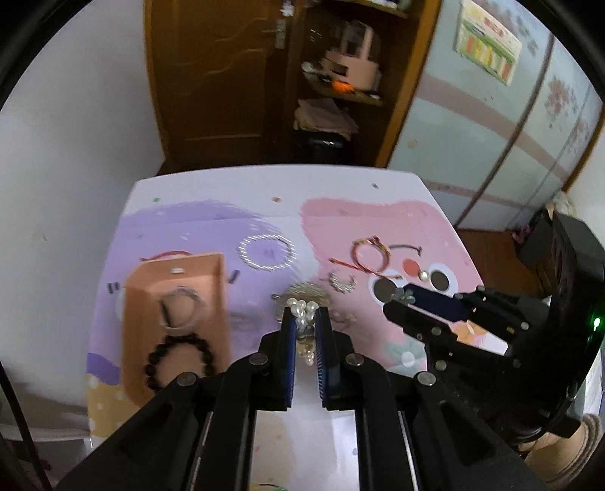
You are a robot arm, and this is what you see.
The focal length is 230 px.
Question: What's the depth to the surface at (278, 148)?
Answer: Estimated at 1523 mm.

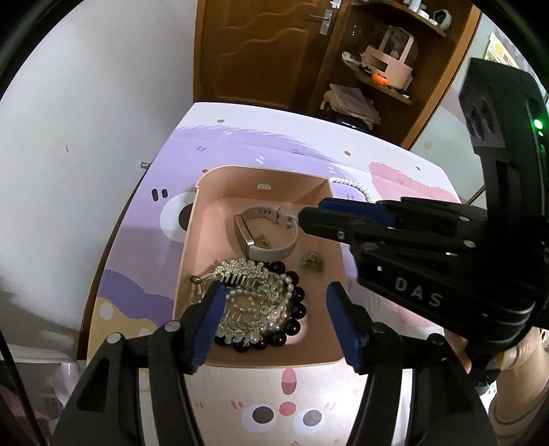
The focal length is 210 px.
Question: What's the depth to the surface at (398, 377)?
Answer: Estimated at 46 mm.

